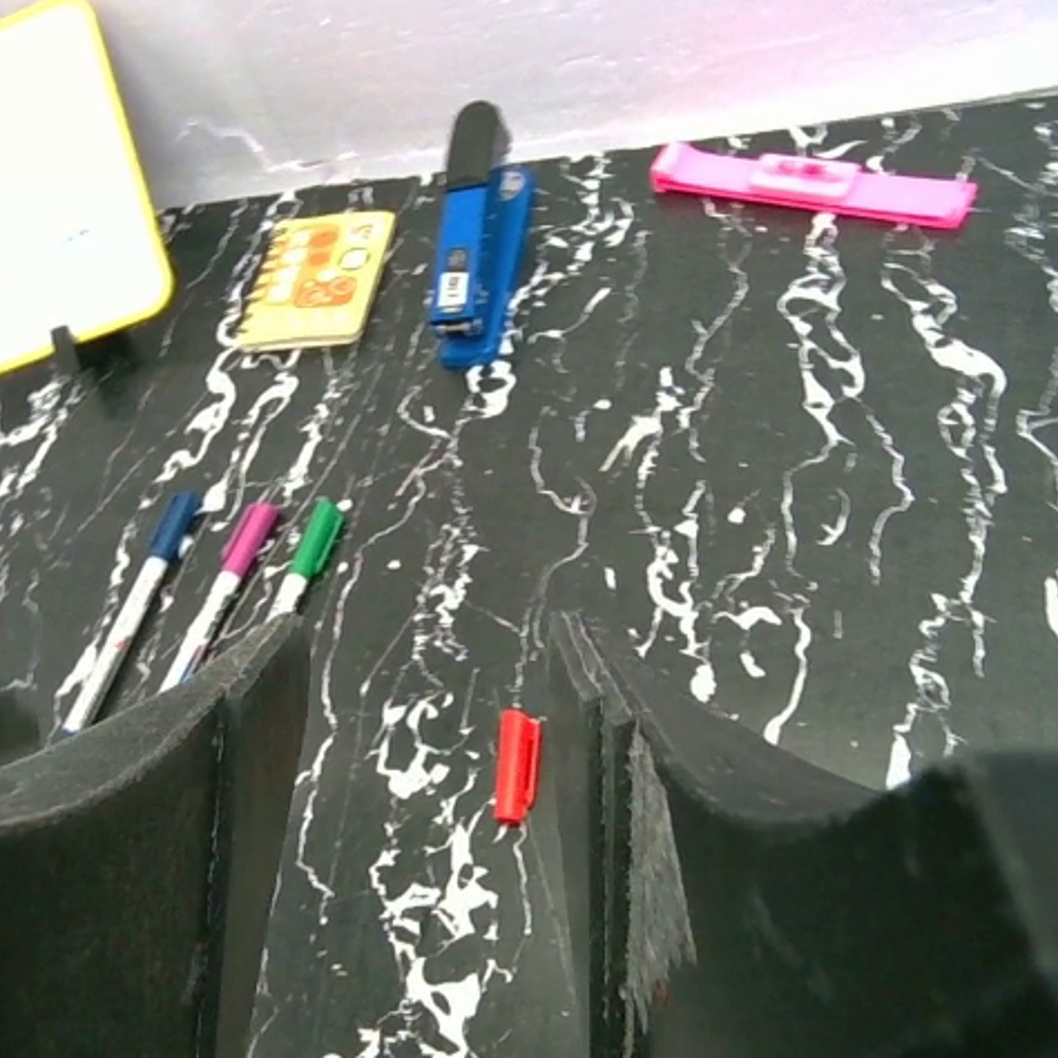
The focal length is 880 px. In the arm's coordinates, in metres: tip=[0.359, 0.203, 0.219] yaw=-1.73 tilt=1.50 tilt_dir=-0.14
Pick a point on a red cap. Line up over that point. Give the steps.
Red cap: at (521, 733)
Where the gripper would land: (631, 888)
Gap right in the image: about -0.034 m
Gap up in the image: about 0.057 m
Image right, in the arm's axes = (cos(yaw), sin(yaw)) = (cos(-1.73), sin(-1.73)) = (-0.159, -0.987)
Image up, in the arm's axes = (-sin(yaw), cos(yaw)) = (0.987, -0.159)
Move = gap right * image right + gap up * image up = -0.034 * (-0.159, -0.987) + 0.057 * (0.987, -0.159) = (0.062, 0.024) m
New position = tip + move = (0.359, 0.203) + (0.062, 0.024) = (0.421, 0.227) m
Length of the move = sqrt(0.062^2 + 0.024^2) = 0.066 m
Lined up to begin with (within 0.02 m)? 0.066 >= 0.02, so no
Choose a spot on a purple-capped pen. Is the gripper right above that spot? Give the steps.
Purple-capped pen: at (257, 521)
Where the gripper would land: (631, 888)
Gap right in the image: about -0.161 m
Gap up in the image: about 0.184 m
Image right, in the arm's axes = (cos(yaw), sin(yaw)) = (cos(-1.73), sin(-1.73)) = (-0.159, -0.987)
Image up, in the arm's axes = (-sin(yaw), cos(yaw)) = (0.987, -0.159)
Move = gap right * image right + gap up * image up = -0.161 * (-0.159, -0.987) + 0.184 * (0.987, -0.159) = (0.207, 0.130) m
New position = tip + move = (0.359, 0.203) + (0.207, 0.130) = (0.566, 0.333) m
Length of the move = sqrt(0.207^2 + 0.130^2) = 0.244 m
Lined up (within 0.02 m)? 0.244 >= 0.02, so no
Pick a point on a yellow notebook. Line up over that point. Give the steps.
Yellow notebook: at (311, 297)
Where the gripper would land: (631, 888)
Gap right in the image: about -0.144 m
Gap up in the image: about 0.338 m
Image right, in the arm's axes = (cos(yaw), sin(yaw)) = (cos(-1.73), sin(-1.73)) = (-0.159, -0.987)
Image up, in the arm's axes = (-sin(yaw), cos(yaw)) = (0.987, -0.159)
Move = gap right * image right + gap up * image up = -0.144 * (-0.159, -0.987) + 0.338 * (0.987, -0.159) = (0.357, 0.088) m
New position = tip + move = (0.359, 0.203) + (0.357, 0.088) = (0.716, 0.291) m
Length of the move = sqrt(0.357^2 + 0.088^2) = 0.368 m
Lined up to begin with (within 0.02 m)? 0.368 >= 0.02, so no
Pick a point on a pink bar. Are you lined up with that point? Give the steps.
Pink bar: at (773, 177)
Where the gripper would land: (631, 888)
Gap right in the image: about 0.119 m
Gap up in the image: about 0.333 m
Image right, in the arm's axes = (cos(yaw), sin(yaw)) = (cos(-1.73), sin(-1.73)) = (-0.159, -0.987)
Image up, in the arm's axes = (-sin(yaw), cos(yaw)) = (0.987, -0.159)
Move = gap right * image right + gap up * image up = 0.119 * (-0.159, -0.987) + 0.333 * (0.987, -0.159) = (0.310, -0.170) m
New position = tip + move = (0.359, 0.203) + (0.310, -0.170) = (0.669, 0.033) m
Length of the move = sqrt(0.310^2 + (-0.170)^2) = 0.354 m
Lined up (within 0.02 m)? 0.354 >= 0.02, so no
